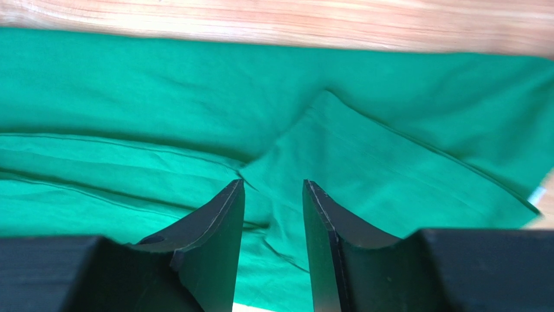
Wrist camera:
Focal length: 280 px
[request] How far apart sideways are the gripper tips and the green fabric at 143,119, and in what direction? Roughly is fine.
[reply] Left by 10 centimeters.
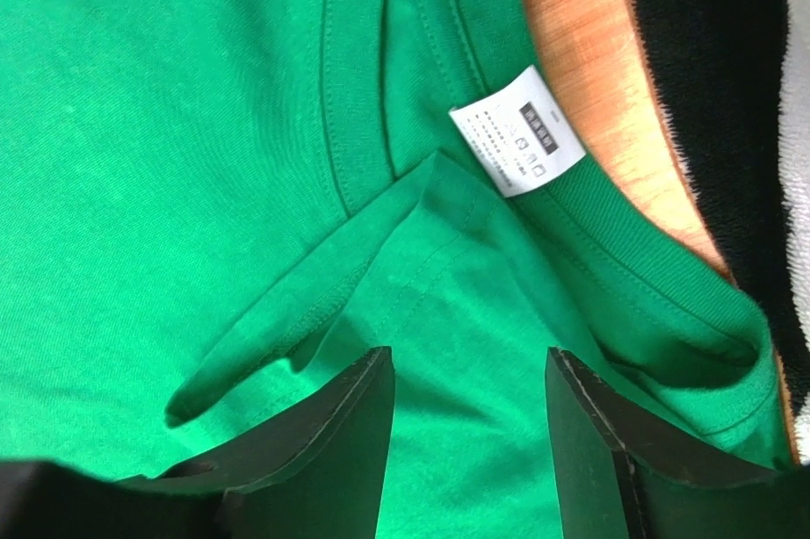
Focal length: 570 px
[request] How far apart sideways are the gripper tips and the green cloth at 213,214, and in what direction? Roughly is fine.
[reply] Left by 9 centimeters.
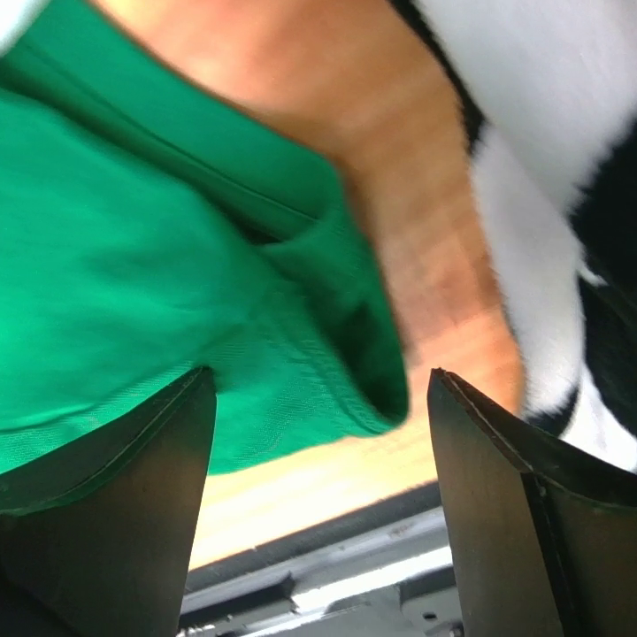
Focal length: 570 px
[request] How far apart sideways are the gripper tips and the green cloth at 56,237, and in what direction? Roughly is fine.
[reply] Left by 8 centimeters.
